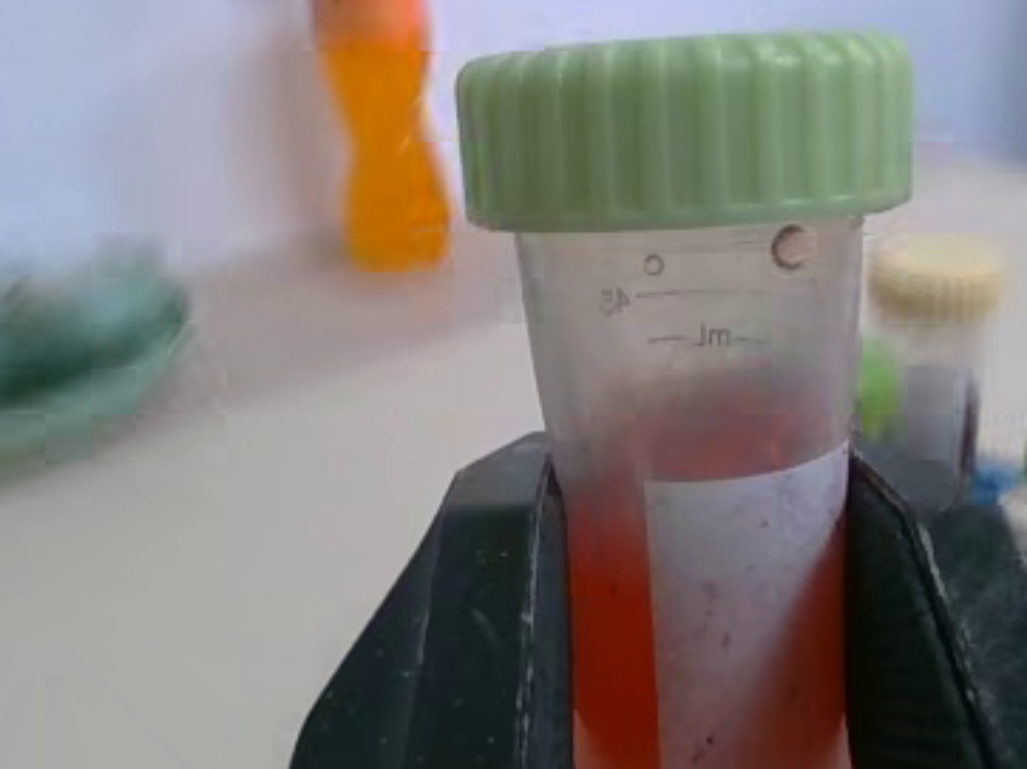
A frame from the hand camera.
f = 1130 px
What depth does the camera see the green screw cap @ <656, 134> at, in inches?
3

